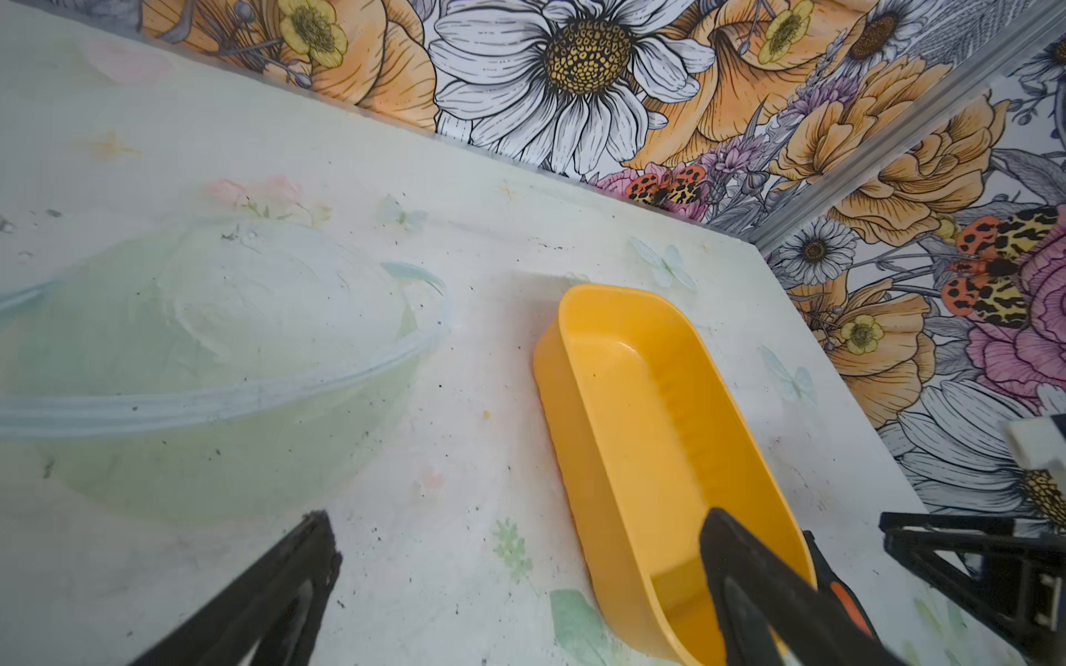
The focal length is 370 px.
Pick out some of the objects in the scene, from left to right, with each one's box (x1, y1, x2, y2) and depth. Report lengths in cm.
1. clear glass bowl: [0, 219, 449, 523]; 21.6 cm
2. yellow plastic container: [534, 285, 815, 666]; 34.9 cm

